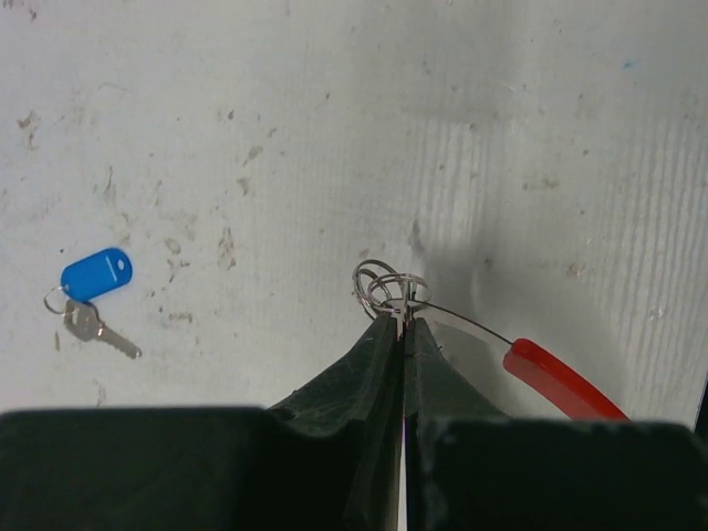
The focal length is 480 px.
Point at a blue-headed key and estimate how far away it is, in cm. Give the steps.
Position in the image: (99, 273)
Endpoints: (88, 257), (103, 293)
Size in pixels = sqrt((103 - 88)^2 + (293 - 257)^2) = 39 px
True size ≈ 2.1 cm
Distance from the camera = focal length * true size / size in pixels = 480 * 2.1 / 39 = 25.8 cm
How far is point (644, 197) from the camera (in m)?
0.185
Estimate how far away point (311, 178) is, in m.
0.220
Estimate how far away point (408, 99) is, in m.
0.201
